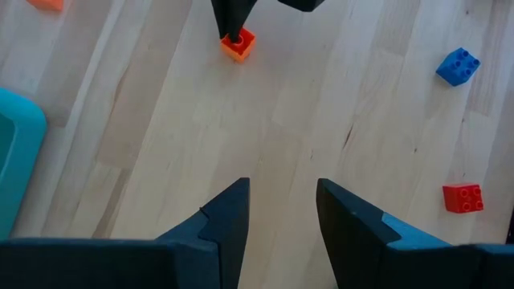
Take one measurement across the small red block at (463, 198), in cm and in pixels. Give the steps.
True size ≈ 3.3 cm
Edge pixels: (461, 184), (465, 212)
Size in the image = √((465 − 461)² + (212 − 184)²) = 28 px
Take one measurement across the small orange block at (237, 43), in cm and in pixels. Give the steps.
True size ≈ 3.7 cm
Edge pixels: (228, 55), (248, 31)
Size in the image = √((248 − 228)² + (55 − 31)²) = 31 px
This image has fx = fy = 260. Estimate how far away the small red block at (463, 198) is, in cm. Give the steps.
Depth = focal length × true size / size in the image = 260 × 3.3 / 28 = 30.6 cm
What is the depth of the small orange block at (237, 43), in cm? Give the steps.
Depth = focal length × true size / size in the image = 260 × 3.7 / 31 = 31.0 cm
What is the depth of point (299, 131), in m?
0.326
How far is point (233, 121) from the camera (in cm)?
32.3
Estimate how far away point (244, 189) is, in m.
0.094
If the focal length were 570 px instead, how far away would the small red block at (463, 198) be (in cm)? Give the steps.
Depth = focal length × true size / size in the image = 570 × 3.3 / 28 = 67.2 cm
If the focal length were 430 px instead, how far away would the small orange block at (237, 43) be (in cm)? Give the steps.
Depth = focal length × true size / size in the image = 430 × 3.7 / 31 = 51.3 cm
